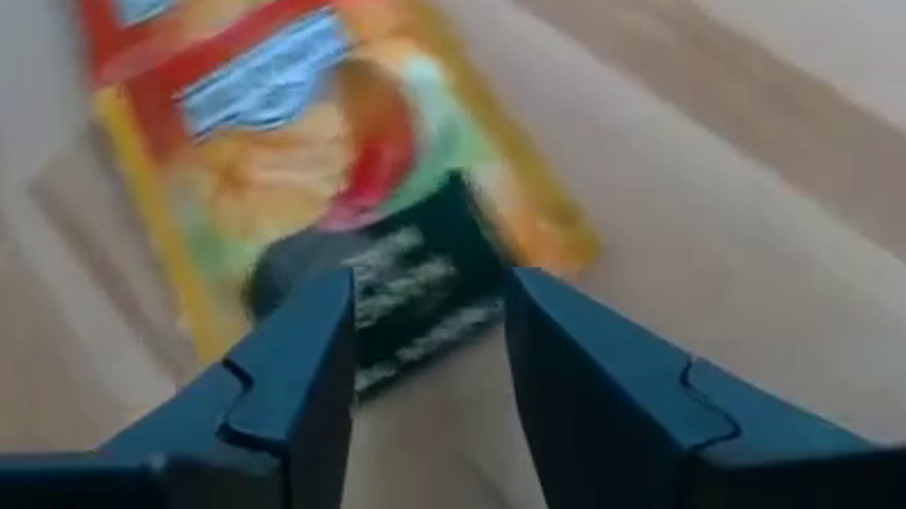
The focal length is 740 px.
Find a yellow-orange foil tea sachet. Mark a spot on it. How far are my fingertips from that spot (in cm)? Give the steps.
Where the fingertips would meet: pixel (443, 298), depth ≈ 10.9 cm
Yellow-orange foil tea sachet: pixel (325, 154), depth ≈ 12.9 cm
Ahead = object depth - fingertip depth = 12.9 - 10.9 = 2.0 cm
Right of the fingertips ≈ -1.9 cm
Down from the fingertips ≈ -2.2 cm
Total distance = √(ahead² + right² + down²) = √(2.0² + (-1.9)² + (-2.2)²) = 3.5 cm
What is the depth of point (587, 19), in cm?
12.9
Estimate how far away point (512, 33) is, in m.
0.131
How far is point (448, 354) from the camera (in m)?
0.113
